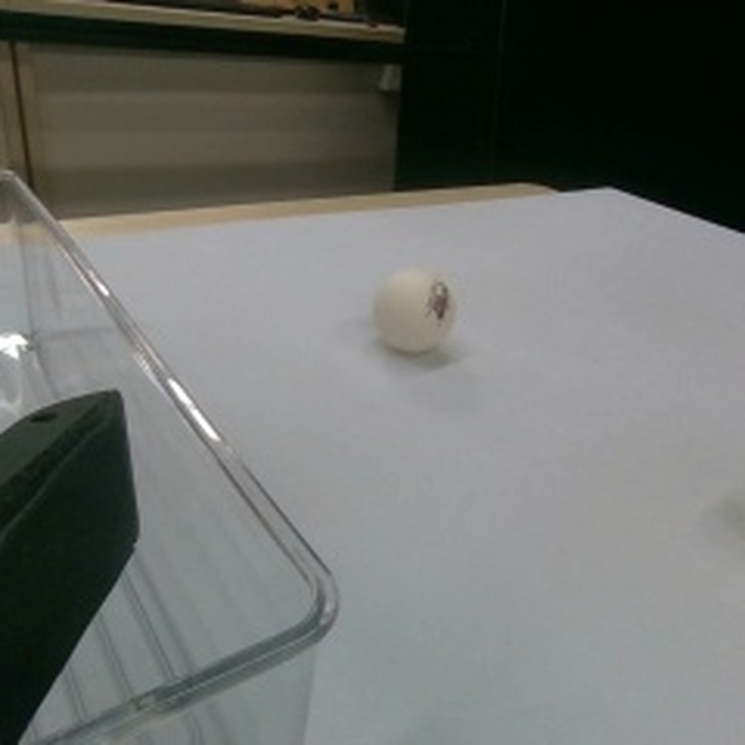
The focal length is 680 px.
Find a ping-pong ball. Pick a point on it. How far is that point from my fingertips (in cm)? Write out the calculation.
Where the fingertips would meet: at (439, 417), depth ≈ 11.4 cm
Ping-pong ball: at (417, 299), depth ≈ 30.8 cm
Ahead = object depth - fingertip depth = 30.8 - 11.4 = 19.4 cm
Right of the fingertips ≈ 0.6 cm
Down from the fingertips ≈ -4.1 cm
Straight-line distance = √(ahead² + right² + down²) = √(19.4² + 0.6² + (-4.1)²) = 19.8 cm
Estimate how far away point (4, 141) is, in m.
1.34
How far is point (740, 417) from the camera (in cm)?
31.4
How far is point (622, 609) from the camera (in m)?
0.20
